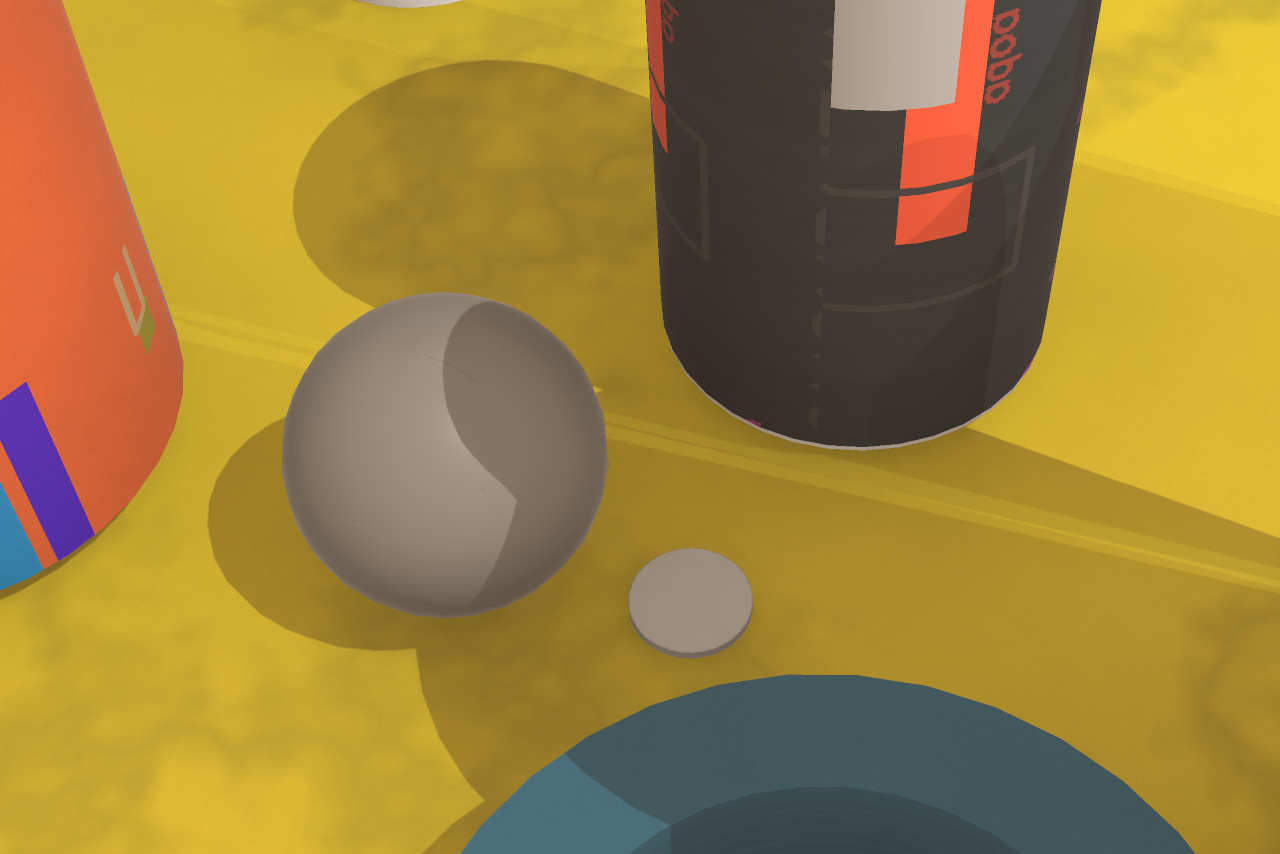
The camera sees point column 957, row 271 at a depth of 29.0 centimeters.
The front-to-back separation from point column 984, row 25 back to point column 79, row 385 is 4.1 centimeters.
Of point column 18, row 60 and the coin at column 690, row 603, the more remote from the camera is the coin at column 690, row 603.
A straight line from point column 1064, row 279 to the coin at column 690, row 603 would be 9.5 centimeters long.
Seen from the camera, of the ball at column 444, row 455 and point column 668, row 335 the further one is point column 668, row 335.
